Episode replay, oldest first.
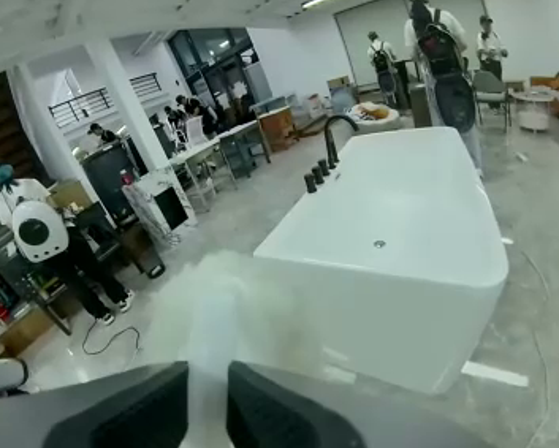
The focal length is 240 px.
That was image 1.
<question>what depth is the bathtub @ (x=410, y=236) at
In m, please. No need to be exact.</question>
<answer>1.4</answer>
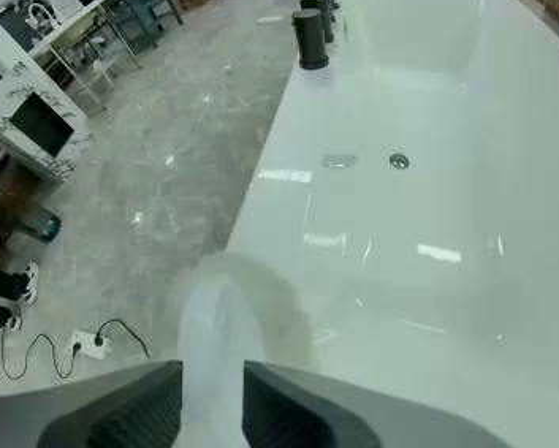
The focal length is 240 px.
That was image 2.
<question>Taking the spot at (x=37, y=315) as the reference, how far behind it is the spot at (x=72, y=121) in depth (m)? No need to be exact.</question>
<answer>0.5</answer>
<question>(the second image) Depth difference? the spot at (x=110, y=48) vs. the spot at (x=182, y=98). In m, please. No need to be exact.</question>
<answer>0.4</answer>
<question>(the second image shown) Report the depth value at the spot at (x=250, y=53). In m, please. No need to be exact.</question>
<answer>1.6</answer>
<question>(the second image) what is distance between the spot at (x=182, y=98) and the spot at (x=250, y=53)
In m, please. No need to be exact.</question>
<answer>0.6</answer>
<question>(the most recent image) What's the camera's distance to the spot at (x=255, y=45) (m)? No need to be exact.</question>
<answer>1.6</answer>
